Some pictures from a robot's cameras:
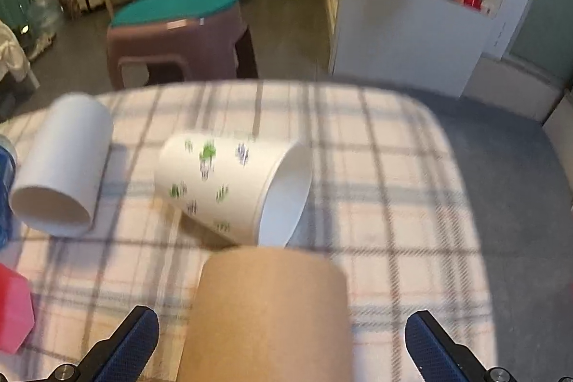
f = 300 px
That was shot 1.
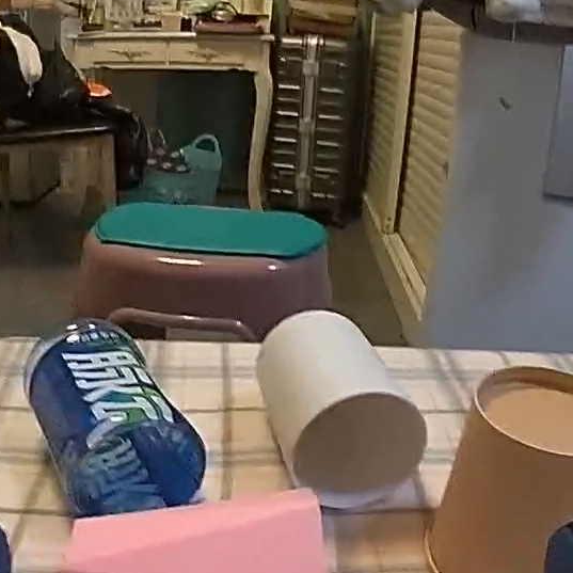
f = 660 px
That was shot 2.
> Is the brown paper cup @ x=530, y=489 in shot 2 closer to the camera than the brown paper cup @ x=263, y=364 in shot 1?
No.
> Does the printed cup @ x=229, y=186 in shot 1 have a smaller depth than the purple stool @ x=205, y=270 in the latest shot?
Yes.
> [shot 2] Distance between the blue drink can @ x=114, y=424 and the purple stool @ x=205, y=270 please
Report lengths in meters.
Approximately 0.522 m.
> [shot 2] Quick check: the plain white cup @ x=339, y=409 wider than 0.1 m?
No.
